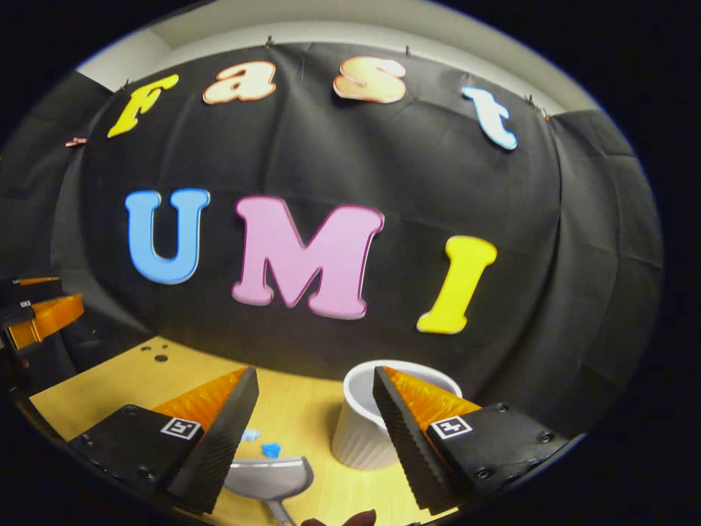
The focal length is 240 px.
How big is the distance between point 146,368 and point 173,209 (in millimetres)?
675

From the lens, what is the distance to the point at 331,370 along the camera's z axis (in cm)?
74.5

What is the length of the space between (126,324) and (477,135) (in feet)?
5.23

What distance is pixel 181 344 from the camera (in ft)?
2.39

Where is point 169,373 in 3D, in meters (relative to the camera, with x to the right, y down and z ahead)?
(-0.626, 0.454, 0.552)

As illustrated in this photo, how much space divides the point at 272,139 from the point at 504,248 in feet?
2.54

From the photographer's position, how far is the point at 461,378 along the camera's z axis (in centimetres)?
75.6

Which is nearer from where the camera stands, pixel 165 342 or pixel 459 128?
pixel 459 128

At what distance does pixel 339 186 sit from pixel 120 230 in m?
0.82

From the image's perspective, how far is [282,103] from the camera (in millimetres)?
509

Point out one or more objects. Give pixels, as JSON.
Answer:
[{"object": "white ribbed plastic garbage bin", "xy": [364, 431]}, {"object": "small grey plastic dustpan", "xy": [269, 478]}]

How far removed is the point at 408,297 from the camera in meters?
0.66

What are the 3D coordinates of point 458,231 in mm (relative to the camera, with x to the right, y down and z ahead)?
(311, -102, 609)

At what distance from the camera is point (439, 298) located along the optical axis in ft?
2.15

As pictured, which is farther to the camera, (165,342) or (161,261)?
(165,342)

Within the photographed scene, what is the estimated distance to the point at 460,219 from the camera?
0.60 meters

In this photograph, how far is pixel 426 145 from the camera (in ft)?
1.81
